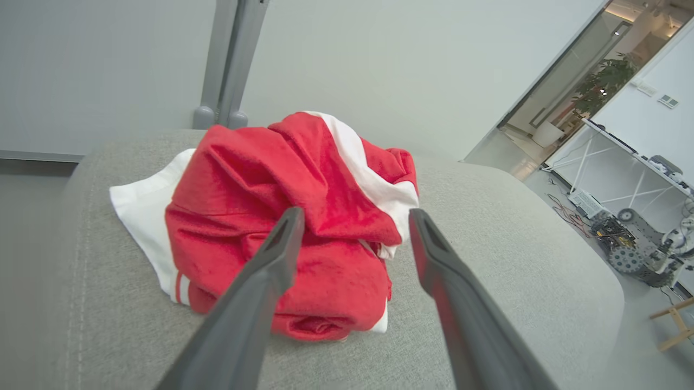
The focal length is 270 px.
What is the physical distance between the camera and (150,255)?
199 mm

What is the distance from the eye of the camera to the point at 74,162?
572mm

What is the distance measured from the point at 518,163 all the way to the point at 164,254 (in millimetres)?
3635

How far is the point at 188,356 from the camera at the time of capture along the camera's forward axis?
5.5cm

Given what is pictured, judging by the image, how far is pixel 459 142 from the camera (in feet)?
3.506

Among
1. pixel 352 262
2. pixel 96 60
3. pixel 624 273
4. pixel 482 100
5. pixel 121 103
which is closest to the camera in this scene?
pixel 352 262

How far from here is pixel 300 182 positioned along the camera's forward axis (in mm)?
173

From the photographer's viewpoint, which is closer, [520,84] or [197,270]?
[197,270]

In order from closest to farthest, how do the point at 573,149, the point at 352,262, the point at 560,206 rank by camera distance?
the point at 352,262, the point at 560,206, the point at 573,149

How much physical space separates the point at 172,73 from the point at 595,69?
15.994 feet

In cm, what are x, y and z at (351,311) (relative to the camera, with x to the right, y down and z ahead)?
(0.3, 7.9, 17.7)

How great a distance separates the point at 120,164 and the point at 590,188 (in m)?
3.886

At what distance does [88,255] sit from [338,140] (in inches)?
8.41

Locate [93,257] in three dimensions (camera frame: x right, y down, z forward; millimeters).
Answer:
(-195, 48, 196)

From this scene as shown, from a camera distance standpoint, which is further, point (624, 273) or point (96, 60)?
point (624, 273)

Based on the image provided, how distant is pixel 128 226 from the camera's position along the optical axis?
0.679ft

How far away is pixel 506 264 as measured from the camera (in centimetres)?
40.5

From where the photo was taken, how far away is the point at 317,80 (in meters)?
0.633

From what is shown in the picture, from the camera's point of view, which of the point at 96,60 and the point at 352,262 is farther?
the point at 96,60

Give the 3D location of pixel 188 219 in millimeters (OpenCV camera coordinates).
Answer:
(-95, 15, 159)

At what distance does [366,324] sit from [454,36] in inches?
30.07

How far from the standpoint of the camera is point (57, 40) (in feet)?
1.274

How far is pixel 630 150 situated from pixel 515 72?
9.266 ft
